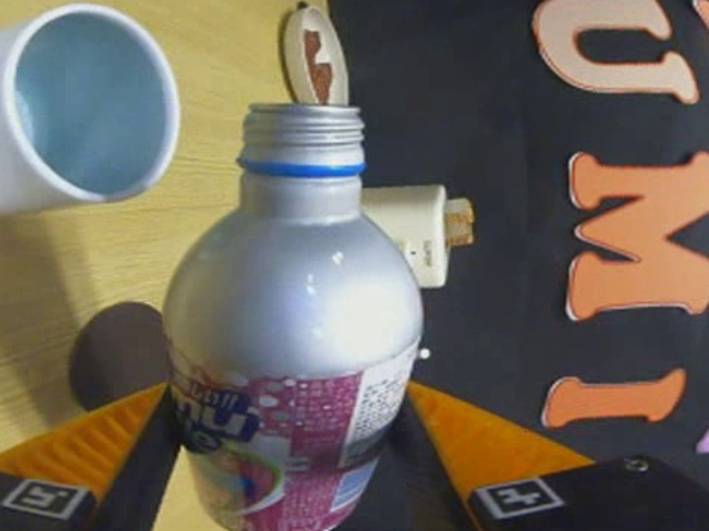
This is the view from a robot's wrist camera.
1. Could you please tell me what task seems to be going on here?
A gripper seems to be holding up an open bottle, perhaps to move it or pour from it.
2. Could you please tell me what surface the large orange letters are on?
On a black surface.
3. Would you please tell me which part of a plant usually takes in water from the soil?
The roots usually take in water from the soil.
4. Could you estimate how far the uncapped bottle at [292, 320] is from the camera, in meters? Leave out the unit.
0.094
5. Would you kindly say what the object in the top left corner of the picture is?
It is a white cup or similar open container with a bluish inside.
6. What's the depth of the surface at [463, 524] in this frame, in meters? Leave out the unit.
0.078
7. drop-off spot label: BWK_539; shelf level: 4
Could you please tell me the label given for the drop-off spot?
BWK_539
